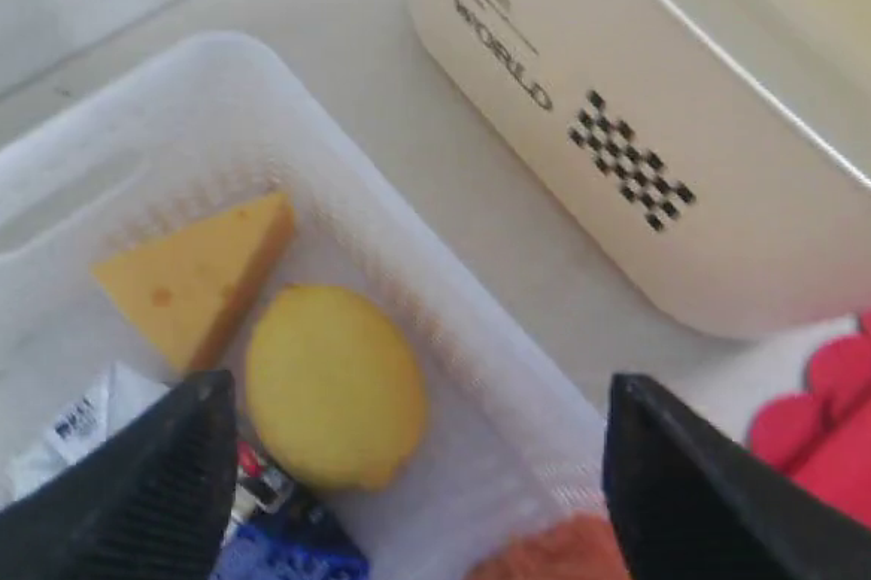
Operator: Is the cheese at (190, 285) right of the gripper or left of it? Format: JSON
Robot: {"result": "left"}
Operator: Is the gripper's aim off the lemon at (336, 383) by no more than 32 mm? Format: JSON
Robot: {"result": false}
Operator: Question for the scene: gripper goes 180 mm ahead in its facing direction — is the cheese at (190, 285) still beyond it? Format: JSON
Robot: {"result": false}
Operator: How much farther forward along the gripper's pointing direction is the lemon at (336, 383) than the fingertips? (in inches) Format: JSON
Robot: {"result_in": 3.4}
